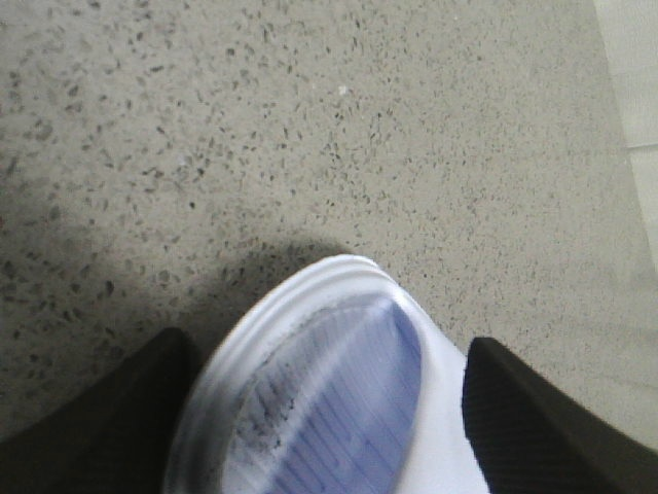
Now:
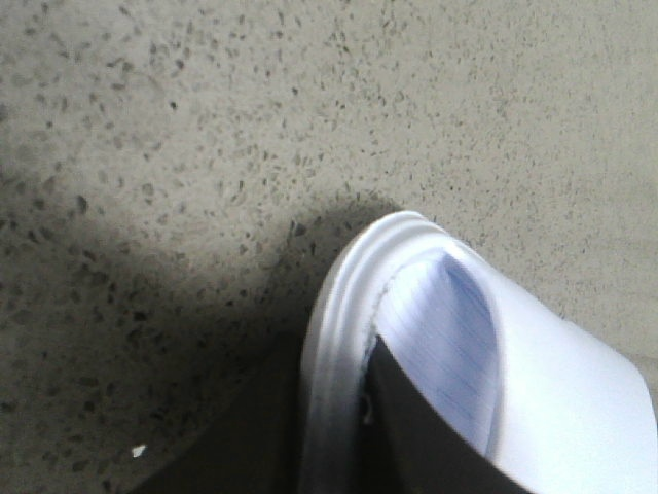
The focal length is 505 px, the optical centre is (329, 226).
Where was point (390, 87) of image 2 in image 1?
[374, 188]
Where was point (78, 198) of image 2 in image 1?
[106, 283]
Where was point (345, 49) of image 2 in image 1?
[337, 157]
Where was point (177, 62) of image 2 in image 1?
[197, 169]
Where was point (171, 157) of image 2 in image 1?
[185, 248]
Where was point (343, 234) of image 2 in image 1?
hidden
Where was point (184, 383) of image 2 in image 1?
moved
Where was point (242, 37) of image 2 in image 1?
[252, 149]
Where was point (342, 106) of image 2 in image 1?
[332, 204]
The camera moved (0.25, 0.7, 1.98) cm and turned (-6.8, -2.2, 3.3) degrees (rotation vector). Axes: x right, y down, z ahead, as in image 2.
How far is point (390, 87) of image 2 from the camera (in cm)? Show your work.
In image 1: (374, 188)
Lens distortion: small
Corrected for the turn = (374, 188) rotated by (6.8, 2.2, -3.3) degrees = (390, 123)
Parallax in y = 123 - 87 = 36 px
Pixels from centre = 123 - 226 = -103 px
Depth = (focal length * move down - pixels from centre * move ahead) / parallax = (505 * 0.7 - (-103) * 1.98) / 36 = (353.5 - (-203.94)) / 36 = 557.44 / 36 = 15.5 cm
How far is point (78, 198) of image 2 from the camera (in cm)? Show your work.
In image 1: (106, 283)
Lens distortion: small
Corrected for the turn = (106, 283) rotated by (6.8, 2.2, -3.3) degrees = (132, 234)
Parallax in x = 132 - 78 = 54 px
Pixels from centre = 132 - 329 = -197 px
Depth = (focal length * move right - pixels from centre * move ahead) / parallax = (505 * 0.25 - (-197) * 1.98) / 54 = (126.25 - (-390.06)) / 54 = 516.31 / 54 = 9.6 cm
